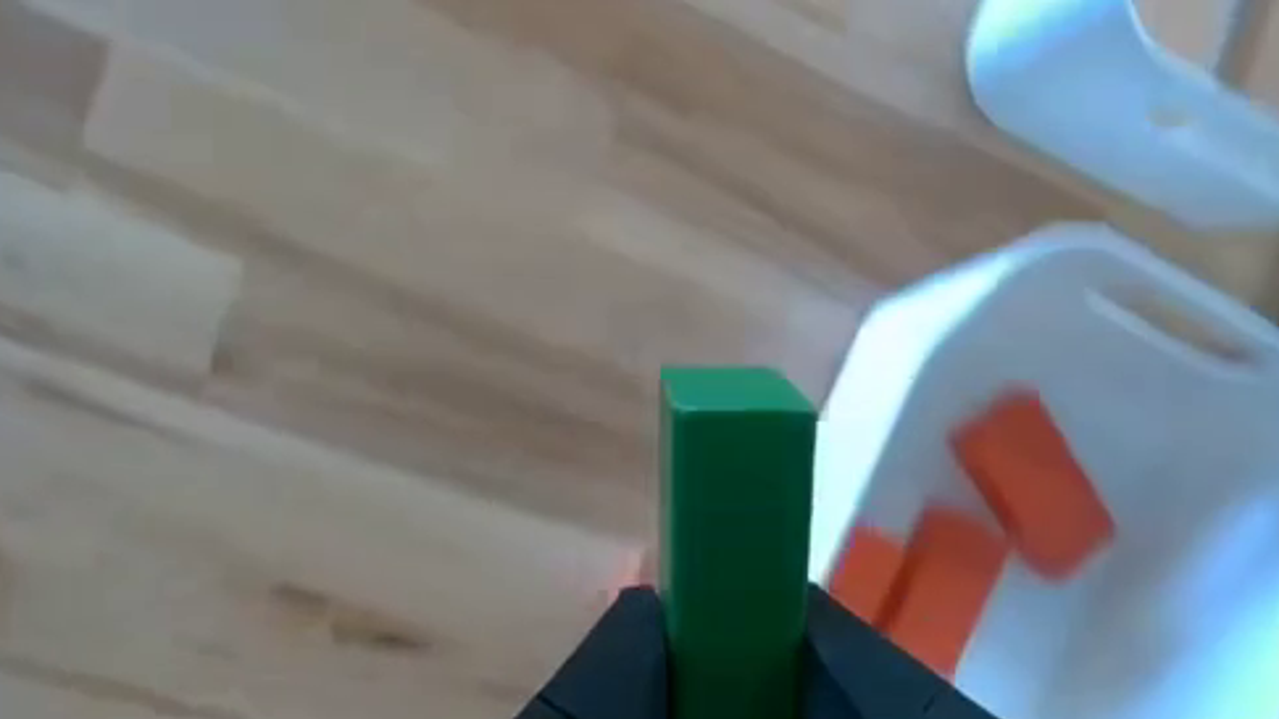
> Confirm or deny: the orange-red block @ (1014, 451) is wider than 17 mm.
yes
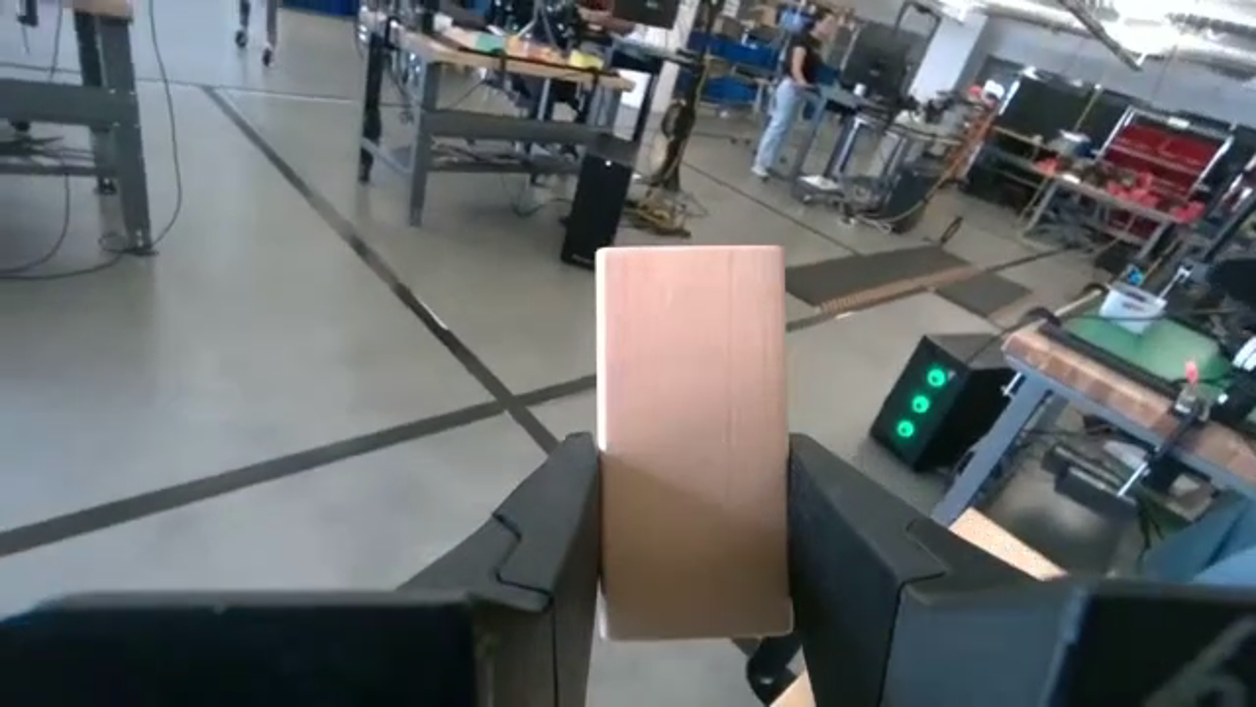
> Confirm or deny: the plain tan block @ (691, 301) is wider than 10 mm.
yes
